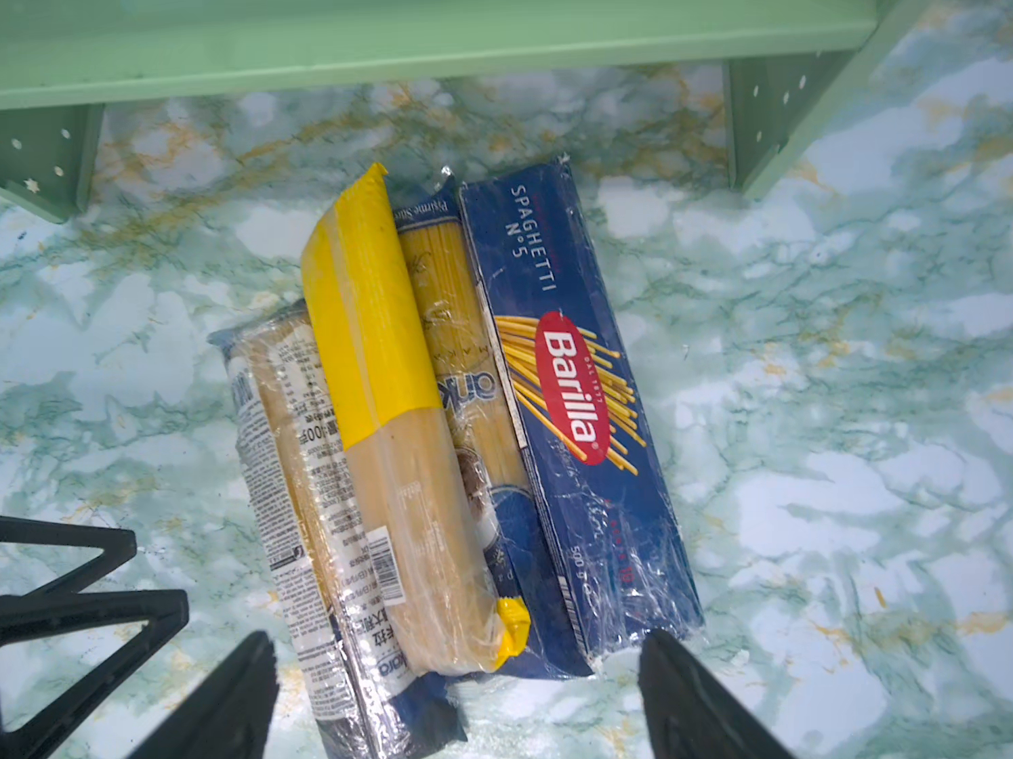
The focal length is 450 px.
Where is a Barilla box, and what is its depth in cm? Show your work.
Pixel: (562, 359)
Endpoints: (515, 427), (637, 392)
Apparent size = sqrt((637 - 515)**2 + (427 - 392)**2) = 127 px
True size ~ 6.9 cm
Depth = focal length * true size / apparent size = 450 * 6.9 / 127 = 24.4 cm
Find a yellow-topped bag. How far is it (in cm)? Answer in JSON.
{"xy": [457, 633], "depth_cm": 20.9}
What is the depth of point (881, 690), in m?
0.24
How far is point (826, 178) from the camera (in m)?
0.29
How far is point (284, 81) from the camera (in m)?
0.21
